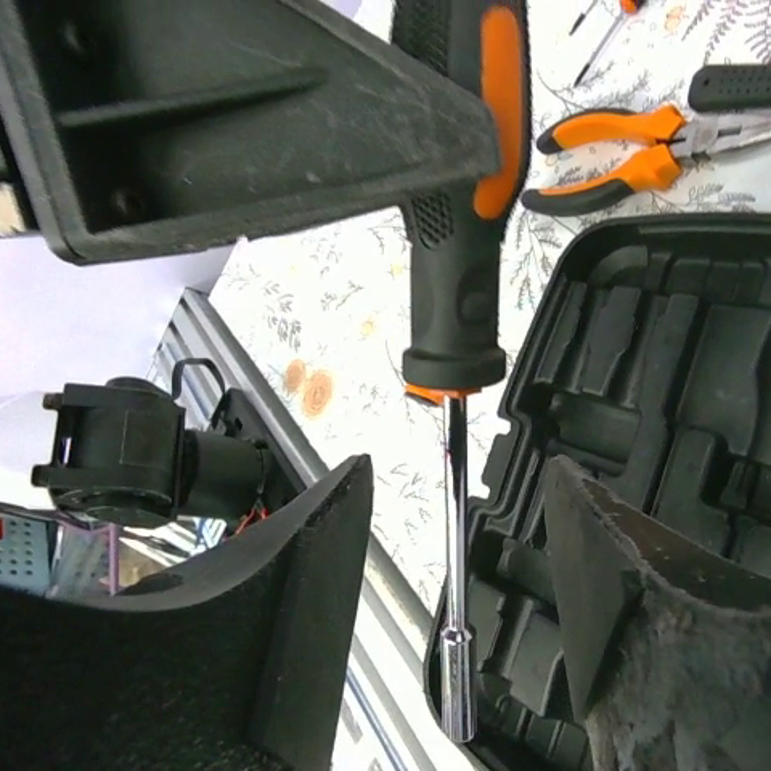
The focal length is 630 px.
Q: If the orange-and-black screwdriver seen at 474,40 slid into the pliers seen at 677,143, which way would the pliers seen at 677,143 get knocked from the camera's view, left or right?
A: Right
Q: Going straight to the pliers seen at 677,143 from the orange-and-black screwdriver seen at 474,40, does the wrist move toward the image's left or right side?
A: Right
